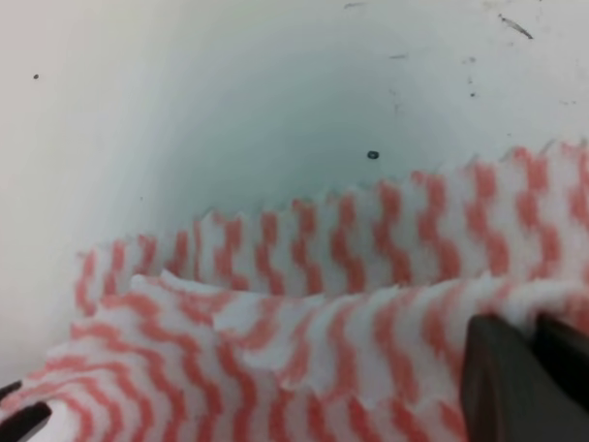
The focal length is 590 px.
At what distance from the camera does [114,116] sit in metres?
0.252

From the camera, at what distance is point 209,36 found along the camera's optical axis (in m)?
0.243

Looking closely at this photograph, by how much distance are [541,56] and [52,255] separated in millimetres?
197

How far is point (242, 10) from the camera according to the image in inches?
9.47

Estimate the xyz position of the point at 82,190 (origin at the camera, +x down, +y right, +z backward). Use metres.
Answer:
(-0.013, -0.089, -0.247)

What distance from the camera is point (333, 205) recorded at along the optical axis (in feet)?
0.662

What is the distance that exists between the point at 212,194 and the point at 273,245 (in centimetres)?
3.4

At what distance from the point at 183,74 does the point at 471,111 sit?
117mm

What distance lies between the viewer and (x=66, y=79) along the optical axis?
0.882 ft

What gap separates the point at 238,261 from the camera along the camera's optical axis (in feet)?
0.686

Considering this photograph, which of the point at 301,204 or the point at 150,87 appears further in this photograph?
the point at 150,87

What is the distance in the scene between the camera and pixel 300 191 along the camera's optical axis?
0.208 meters

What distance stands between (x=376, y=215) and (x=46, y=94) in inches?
6.68

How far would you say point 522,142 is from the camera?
185 mm

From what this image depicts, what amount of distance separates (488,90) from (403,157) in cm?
3.4

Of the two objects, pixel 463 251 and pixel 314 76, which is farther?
pixel 314 76

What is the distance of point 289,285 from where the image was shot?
0.199 m

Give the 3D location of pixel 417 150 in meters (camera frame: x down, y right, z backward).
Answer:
(-0.023, 0.041, -0.197)

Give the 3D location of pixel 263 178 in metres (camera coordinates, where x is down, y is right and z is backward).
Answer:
(-0.015, -0.012, -0.216)

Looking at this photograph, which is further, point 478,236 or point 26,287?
point 26,287

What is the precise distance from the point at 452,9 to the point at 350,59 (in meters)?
0.038
